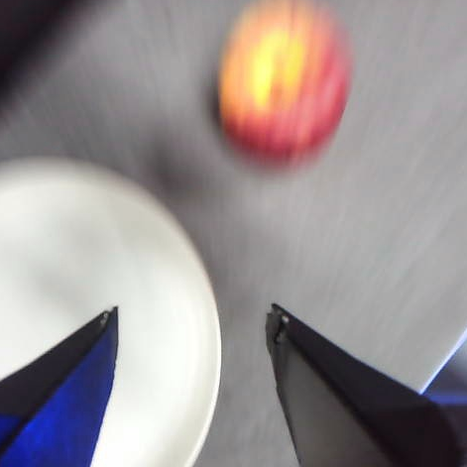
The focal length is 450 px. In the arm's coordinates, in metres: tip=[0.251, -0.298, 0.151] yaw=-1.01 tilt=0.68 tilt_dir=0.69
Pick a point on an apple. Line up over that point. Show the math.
Apple: pixel (286, 79)
Going straight down, the gripper lands at: (218, 348)
Error right in the picture ≈ 0.044 m
Error up in the picture ≈ 0.144 m
Picture right, in the arm's axes = (cos(yaw), sin(yaw)) = (cos(-1.01), sin(-1.01)) = (0.532, -0.847)
Picture up, in the arm's axes = (-sin(yaw), cos(yaw)) = (0.847, 0.532)
Move = error right · picture right + error up · picture up = 0.044 · (0.532, -0.847) + 0.144 · (0.847, 0.532) = (0.145, 0.039) m
New position = tip + move = (0.251, -0.298) + (0.145, 0.039) = (0.396, -0.259) m
Distance to move = √(0.145² + 0.039²) = 0.150 m
Already lined up (within 0.02 m)? 0.150 ≥ 0.02, so no
